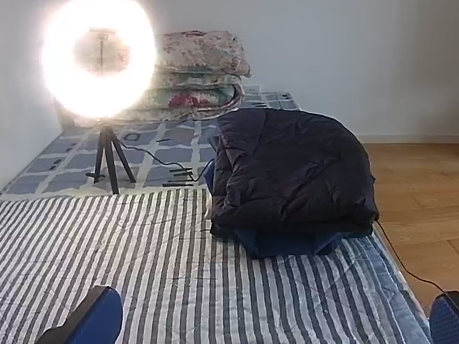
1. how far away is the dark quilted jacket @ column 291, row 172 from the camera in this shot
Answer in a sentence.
The distance from the camera to the dark quilted jacket @ column 291, row 172 is 65.6 centimeters.
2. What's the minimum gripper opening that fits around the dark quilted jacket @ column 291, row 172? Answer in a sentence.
Side to side, the width of the dark quilted jacket @ column 291, row 172 is about 28.6 centimeters.
